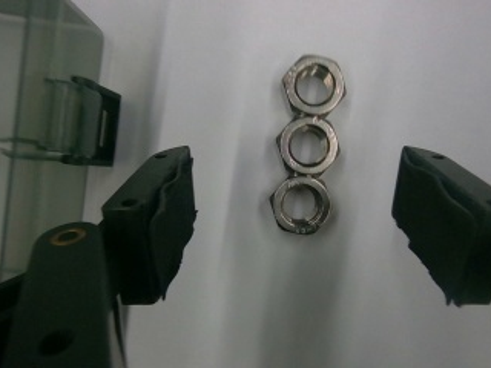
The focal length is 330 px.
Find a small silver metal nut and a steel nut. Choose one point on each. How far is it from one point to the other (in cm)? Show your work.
Small silver metal nut: pixel (313, 126), depth ~ 12.2 cm
Steel nut: pixel (313, 65), depth ~ 12.0 cm
Gap in the image plane ~ 2.2 cm
Depth gap = 12.2 - 12.0 = 0.2 cm
Distance = sqrt(gap in the image plane**2 + depth gap**2) = sqrt(2.2**2 + 0.2**2) = 2.2 cm
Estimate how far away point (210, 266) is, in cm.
12.8
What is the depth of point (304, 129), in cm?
12.5
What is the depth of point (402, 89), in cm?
12.8
